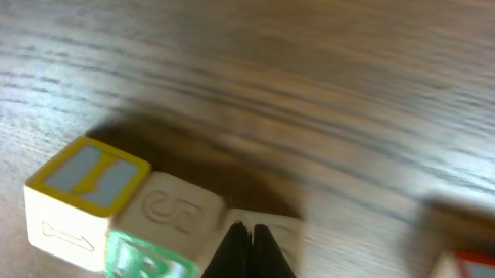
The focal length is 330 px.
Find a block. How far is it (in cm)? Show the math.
Pixel: (79, 190)
Edge pixels: (51, 253), (103, 143)
Span in the image = √((103 - 51)² + (253 - 143)²) = 122 px
Real span ≈ 4.1 cm
Distance from the camera = focal length × real span / span in the image = 330 × 4.1 / 122 = 11.1 cm
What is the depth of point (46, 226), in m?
0.11
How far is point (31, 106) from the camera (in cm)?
12.7
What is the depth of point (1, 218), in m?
0.17
